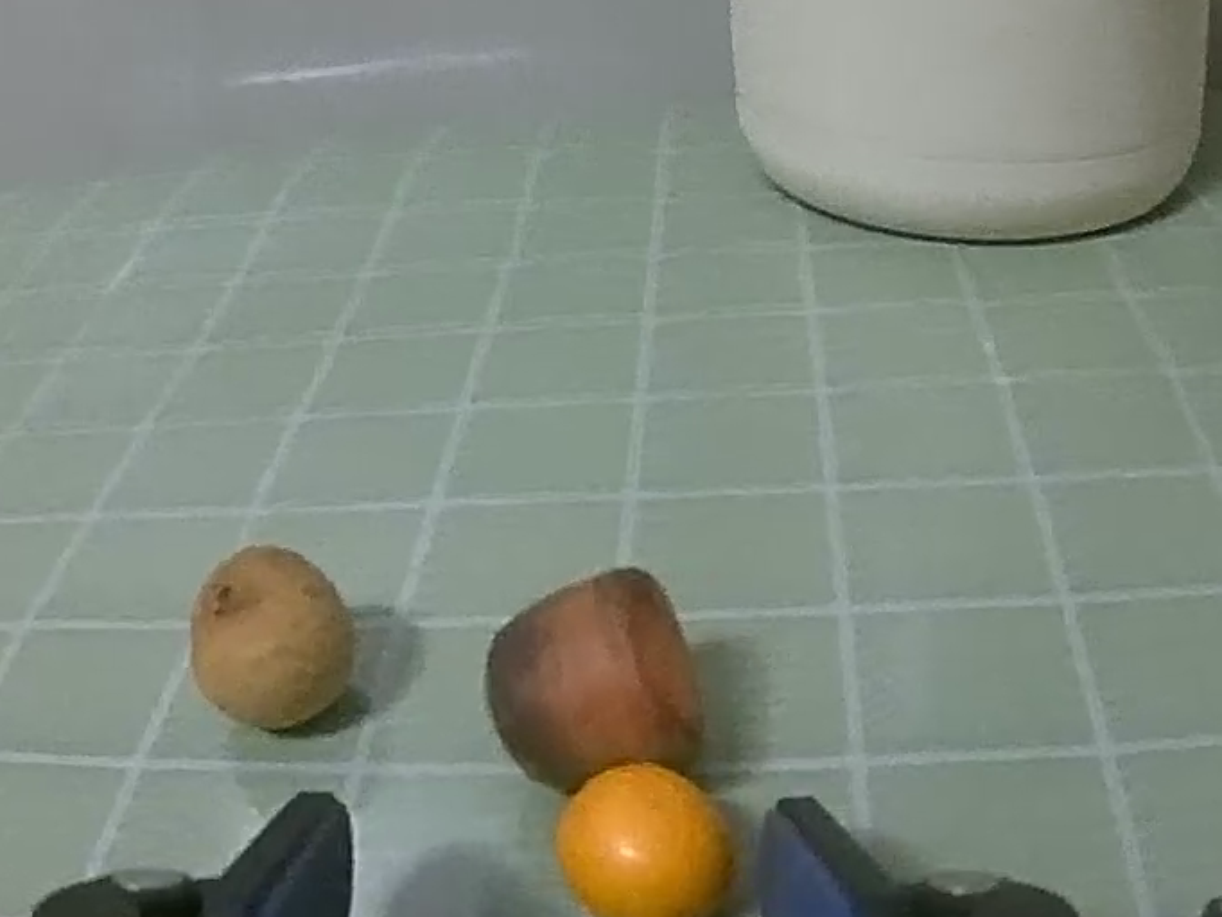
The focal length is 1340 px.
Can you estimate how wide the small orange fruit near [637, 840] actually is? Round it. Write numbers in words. two centimetres
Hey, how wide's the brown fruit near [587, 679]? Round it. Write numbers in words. three centimetres
